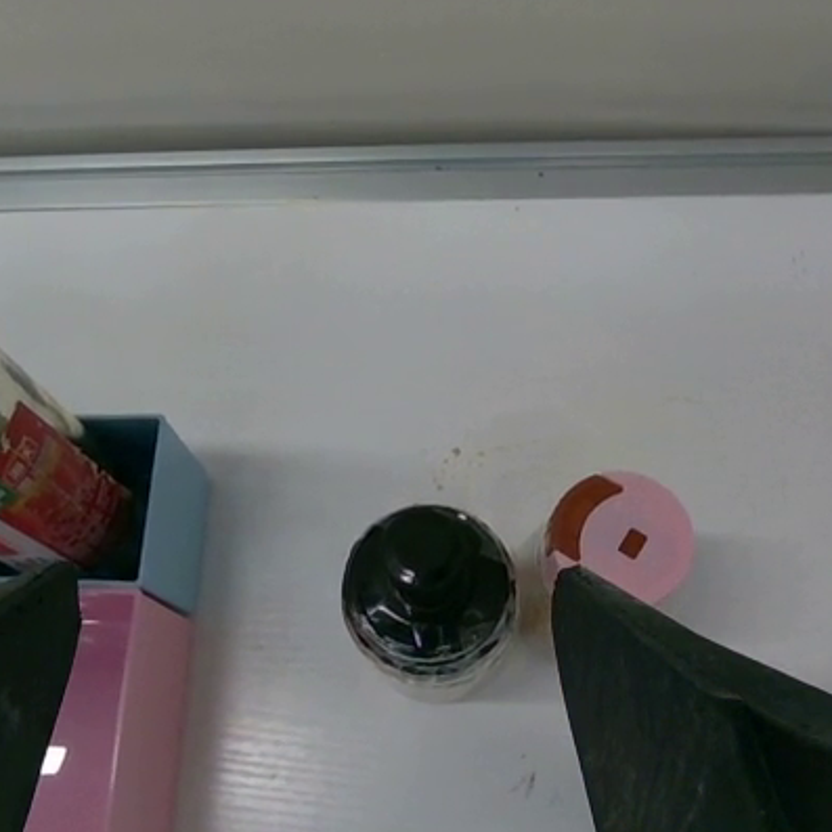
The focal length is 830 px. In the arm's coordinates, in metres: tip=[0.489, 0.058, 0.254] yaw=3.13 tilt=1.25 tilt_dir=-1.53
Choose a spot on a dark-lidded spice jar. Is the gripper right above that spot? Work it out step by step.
Dark-lidded spice jar: pixel (430, 596)
Going straight down, the gripper lands at: (405, 713)
Gap right in the picture ≈ 0.018 m
Gap up in the picture ≈ 0.021 m
Picture right, in the arm's axes = (cos(yaw), sin(yaw)) = (cos(3.13), sin(3.13)) = (-1.000, 0.012)
Picture up, in the arm's axes = (-sin(yaw), cos(yaw)) = (-0.012, -1.000)
Move = gap right * picture right + gap up * picture up = 0.018 * (-1.000, 0.012) + 0.021 * (-0.012, -1.000) = (-0.018, -0.021) m
Goal = tip + move = (0.489, 0.058) + (-0.018, -0.021) = (0.471, 0.037) m
Distance to move = sqrt((-0.018)^2 + (-0.021)^2) = 0.028 m
Lined up (within 0.02 m)? 0.028 >= 0.02, so no
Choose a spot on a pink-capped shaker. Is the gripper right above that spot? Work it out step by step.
Pink-capped shaker: pixel (621, 537)
Going straight down, the gripper lands at: (405, 713)
Gap right in the picture ≈ 0.079 m
Gap up in the picture ≈ 0.045 m
Picture right, in the arm's axes = (cos(yaw), sin(yaw)) = (cos(3.13), sin(3.13)) = (-1.000, 0.012)
Picture up, in the arm's axes = (-sin(yaw), cos(yaw)) = (-0.012, -1.000)
Move = gap right * picture right + gap up * picture up = 0.079 * (-1.000, 0.012) + 0.045 * (-0.012, -1.000) = (-0.080, -0.044) m
Goal = tip + move = (0.489, 0.058) + (-0.080, -0.044) = (0.409, 0.014) m
Distance to move = sqrt((-0.080)^2 + (-0.044)^2) = 0.091 m
Lined up (within 0.02 m)? 0.091 >= 0.02, so no
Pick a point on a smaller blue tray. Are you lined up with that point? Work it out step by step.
Smaller blue tray: pixel (177, 518)
Going straight down, the gripper lands at: (405, 713)
Gap right in the picture ≈ -0.095 m
Gap up in the picture ≈ 0.079 m
Picture right, in the arm's axes = (cos(yaw), sin(yaw)) = (cos(3.13), sin(3.13)) = (-1.000, 0.012)
Picture up, in the arm's axes = (-sin(yaw), cos(yaw)) = (-0.012, -1.000)
Move = gap right * picture right + gap up * picture up = -0.095 * (-1.000, 0.012) + 0.079 * (-0.012, -1.000) = (0.094, -0.080) m
Goal = tip + move = (0.489, 0.058) + (0.094, -0.080) = (0.583, -0.022) m
Distance to move = sqrt(0.094^2 + (-0.080)^2) = 0.123 m
Lined up (within 0.02 m)? 0.123 >= 0.02, so no
